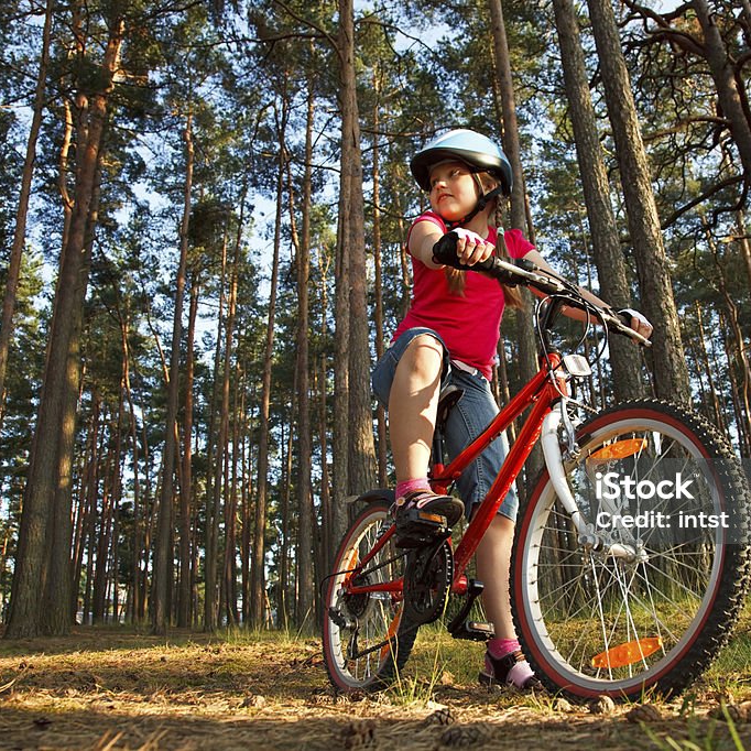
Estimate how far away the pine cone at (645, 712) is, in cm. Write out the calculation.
Endpoints: (625, 716), (661, 714)
Real span ≈ 7.9 cm
Span in pixels = √((661 − 625)² + (716 − 714)²) = 36 px
Focal length ≈ 680 px
Depth = focal length × real span / span in pixels = 680 × 7.9 / 36 = 149.2 cm
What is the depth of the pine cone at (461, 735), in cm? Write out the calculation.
Endpoints: (438, 737), (486, 737)
Real span ≈ 10.6 cm
Span in pixels = 486 − 438 = 48 px
Depth = focal length × real span / span in pixels = 680 × 10.6 / 48 = 150.2 cm
